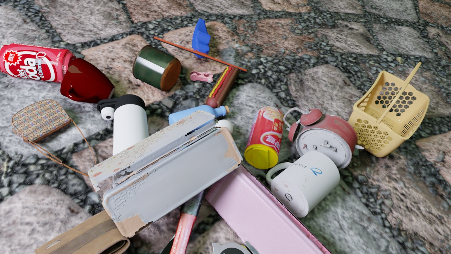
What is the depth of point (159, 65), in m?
0.72
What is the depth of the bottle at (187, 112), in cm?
69.0
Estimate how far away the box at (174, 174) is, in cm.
51.5
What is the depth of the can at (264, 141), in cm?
66.7
